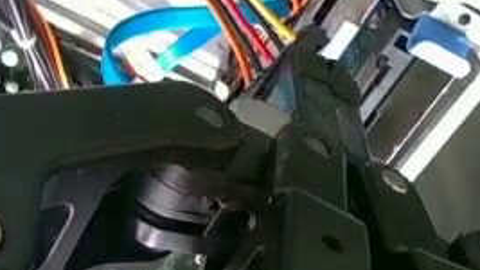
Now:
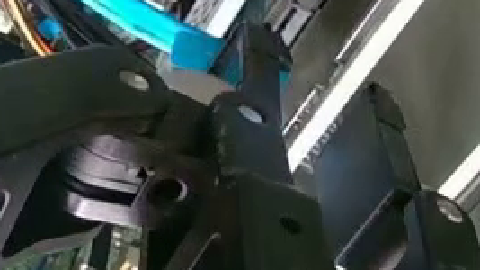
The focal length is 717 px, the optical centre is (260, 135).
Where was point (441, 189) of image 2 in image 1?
out of view
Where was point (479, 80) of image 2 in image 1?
out of view
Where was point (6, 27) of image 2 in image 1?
hidden
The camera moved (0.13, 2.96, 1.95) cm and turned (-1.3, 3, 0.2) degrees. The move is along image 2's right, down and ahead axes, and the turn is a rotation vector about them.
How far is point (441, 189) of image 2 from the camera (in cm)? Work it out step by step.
Match in image 1: out of view, so can't triangulate
Estimated depth ≈ 20.7 cm
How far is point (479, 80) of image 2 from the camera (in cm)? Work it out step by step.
Match in image 1: out of view, so can't triangulate
Estimated depth ≈ 24.1 cm
